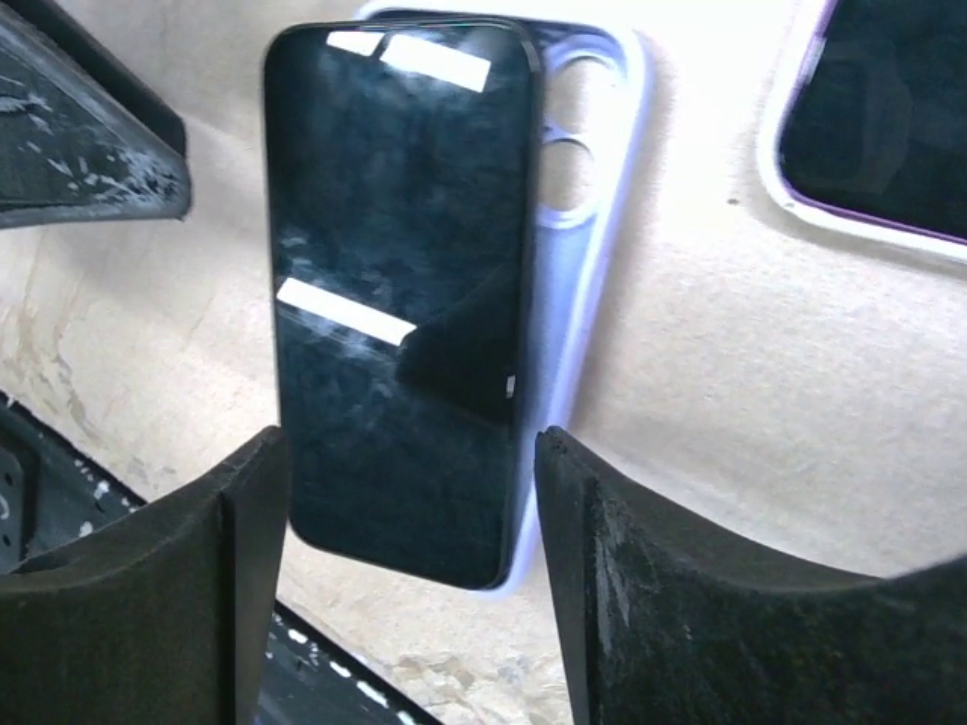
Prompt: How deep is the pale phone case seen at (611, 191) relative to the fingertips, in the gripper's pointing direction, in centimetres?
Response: Around 4.6 centimetres forward.

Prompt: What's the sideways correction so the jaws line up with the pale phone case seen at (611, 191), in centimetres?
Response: Estimate: 4.6 centimetres to the right.

